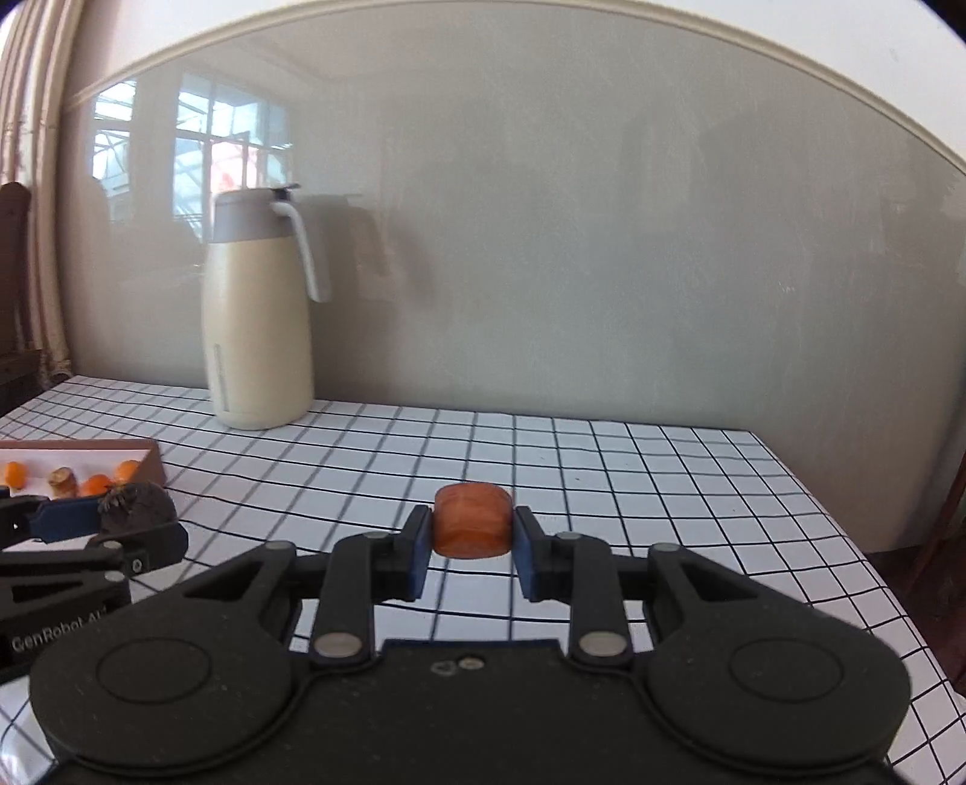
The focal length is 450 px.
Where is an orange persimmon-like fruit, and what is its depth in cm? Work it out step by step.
Location: (471, 516)
Edges: (472, 482), (472, 558)
Apparent size = 558 - 482 = 76 px
Actual size ≈ 2.5 cm
Depth = focal length * actual size / apparent size = 450 * 2.5 / 76 = 14.8 cm
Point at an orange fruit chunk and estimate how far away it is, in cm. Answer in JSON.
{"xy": [125, 470], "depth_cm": 31.3}
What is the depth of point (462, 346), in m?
0.570
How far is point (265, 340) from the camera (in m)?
0.450
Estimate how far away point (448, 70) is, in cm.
43.8
